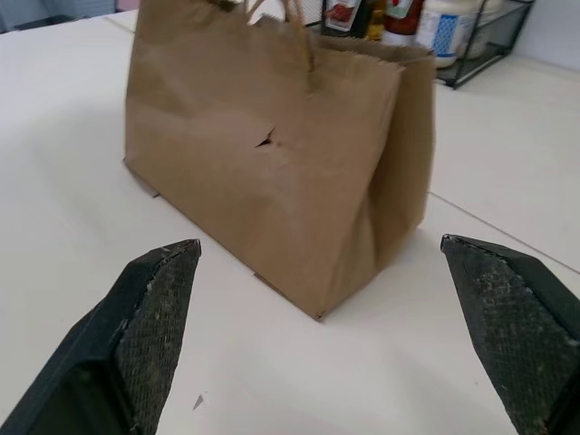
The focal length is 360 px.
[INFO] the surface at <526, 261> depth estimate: 7.5cm
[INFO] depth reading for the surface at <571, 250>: 25.6cm
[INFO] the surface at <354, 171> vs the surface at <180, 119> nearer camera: the surface at <354, 171>
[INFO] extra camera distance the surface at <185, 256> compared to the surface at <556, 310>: 3.0cm
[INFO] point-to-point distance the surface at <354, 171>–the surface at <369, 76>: 4.5cm
